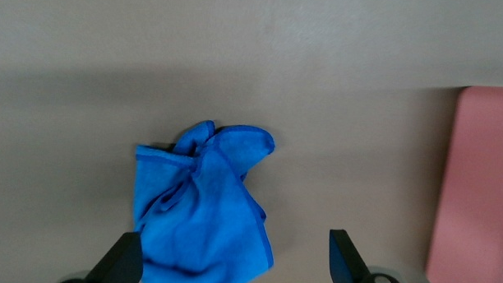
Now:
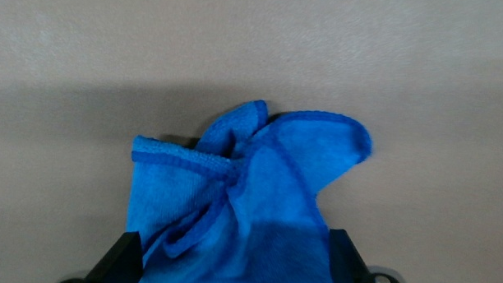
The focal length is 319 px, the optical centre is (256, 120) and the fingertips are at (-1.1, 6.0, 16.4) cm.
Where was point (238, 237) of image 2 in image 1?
[199, 198]
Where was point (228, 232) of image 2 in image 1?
[194, 196]
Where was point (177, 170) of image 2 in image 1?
[163, 164]
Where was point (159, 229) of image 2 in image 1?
[155, 196]
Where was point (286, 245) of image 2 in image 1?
[227, 202]
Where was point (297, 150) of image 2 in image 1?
[232, 149]
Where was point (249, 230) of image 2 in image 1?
[205, 195]
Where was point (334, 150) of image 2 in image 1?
[254, 148]
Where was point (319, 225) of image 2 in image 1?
[244, 190]
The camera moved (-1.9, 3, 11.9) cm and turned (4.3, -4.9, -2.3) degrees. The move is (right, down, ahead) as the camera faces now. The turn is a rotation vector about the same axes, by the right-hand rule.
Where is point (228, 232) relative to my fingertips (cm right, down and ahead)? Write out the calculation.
Same point in image 1: (194, 196)
Lens distortion: small, but there's too little parallax to triangulate reliably
Depth by eye ≈ 14.9 cm
Right of the camera = (x - centre x) * depth / focal length = (228 - 256) * 14.9 / 319 = -1.3 cm
Down from the camera = (y - centre y) * depth / focal length = (232 - 120) * 14.9 / 319 = 5.2 cm
Offset = (right, down, depth) - fingertips = (-1.3, 5.2, 14.9) - (-1.1, 6.0, 16.4) = (-0.2, -0.8, -1.5) cm
Would the fingertips close on that exact spot? yes
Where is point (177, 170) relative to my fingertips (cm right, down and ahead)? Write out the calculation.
Same point in image 1: (163, 164)
Lens distortion: small
Without the rotation = (163, 164) rotated by (-4.3, 4.9, 2.3) degrees = (189, 184)
Disparity in y = 184 - 170 = 14 px
Pixels from centre = 184 - 120 = 64 px
Depth = (focal length * move down - pixels from centre * move ahead) / disparity = (319 * 3 - 64 * 11.9) / 14 = (957 - 761.6) / 14 = 195.4 / 14 = 14.0 cm
Right of the camera = (x - centre x) * depth / focal length = (177 - 256) * 14.0 / 319 = -3.5 cm
Down from the camera = (y - centre y) * depth / focal length = (170 - 120) * 14.0 / 319 = 2.2 cm
Offset = (right, down, depth) - fingertips = (-3.5, 2.2, 14.0) - (-1.1, 6.0, 16.4) = (-2.4, -3.8, -2.4) cm
Would the fingertips close on that exact spot? no
